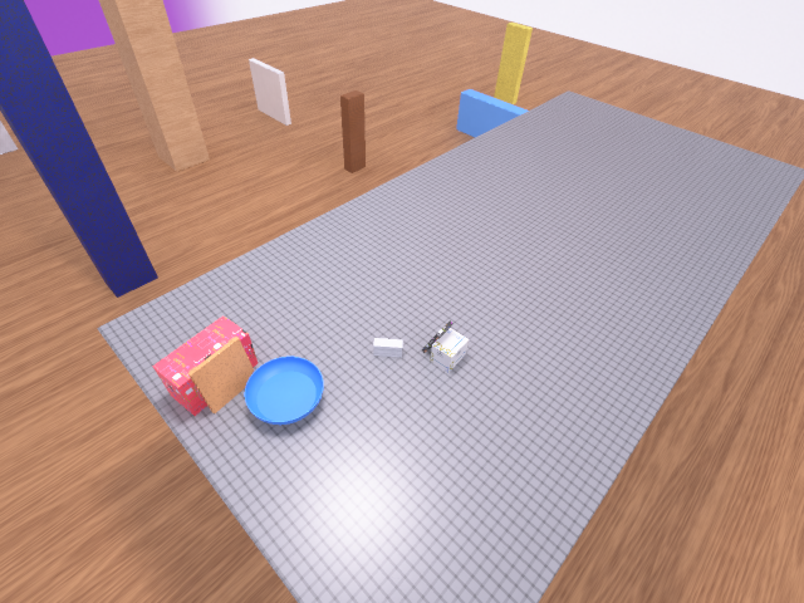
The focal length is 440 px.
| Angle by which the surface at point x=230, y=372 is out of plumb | 10 degrees |
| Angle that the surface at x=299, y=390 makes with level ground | 0 degrees |
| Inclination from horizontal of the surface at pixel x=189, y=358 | 0 degrees |
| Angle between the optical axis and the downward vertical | 44 degrees |
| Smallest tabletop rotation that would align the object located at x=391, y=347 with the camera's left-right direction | 3 degrees |
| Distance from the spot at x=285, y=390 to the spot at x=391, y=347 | 0.19 meters |
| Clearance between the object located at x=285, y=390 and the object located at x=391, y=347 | 0.10 meters |
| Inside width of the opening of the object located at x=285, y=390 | 0.12 meters |
